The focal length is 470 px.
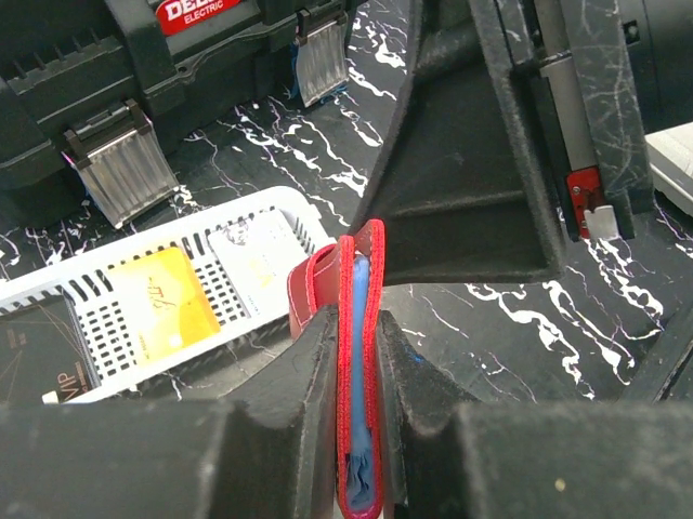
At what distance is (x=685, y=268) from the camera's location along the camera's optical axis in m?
0.469

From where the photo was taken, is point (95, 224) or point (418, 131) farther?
point (95, 224)

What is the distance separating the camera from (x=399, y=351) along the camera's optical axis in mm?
103

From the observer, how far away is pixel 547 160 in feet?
0.386

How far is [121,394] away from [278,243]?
6.49 inches

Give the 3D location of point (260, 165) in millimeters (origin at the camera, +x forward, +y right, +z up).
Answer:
(460, -83, 91)

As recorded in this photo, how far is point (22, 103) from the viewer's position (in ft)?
0.965

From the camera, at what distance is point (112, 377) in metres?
0.353

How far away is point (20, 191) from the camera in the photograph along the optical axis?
347mm

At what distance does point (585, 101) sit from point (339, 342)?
0.081 m

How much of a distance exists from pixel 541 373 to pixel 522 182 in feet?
1.077

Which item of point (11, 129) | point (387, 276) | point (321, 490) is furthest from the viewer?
point (11, 129)

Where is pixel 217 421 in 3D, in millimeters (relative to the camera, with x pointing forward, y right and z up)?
(35, -10, -12)

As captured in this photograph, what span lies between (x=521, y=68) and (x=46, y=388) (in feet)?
1.179

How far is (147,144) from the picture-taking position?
38.0 cm

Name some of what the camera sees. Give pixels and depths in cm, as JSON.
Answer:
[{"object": "basket", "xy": [280, 198], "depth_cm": 40.6}, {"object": "light blue card", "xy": [358, 357], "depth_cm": 12.2}, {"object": "red card holder", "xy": [362, 270], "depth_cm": 13.1}]

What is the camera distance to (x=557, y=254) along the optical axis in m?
0.113

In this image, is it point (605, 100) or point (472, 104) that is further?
point (472, 104)
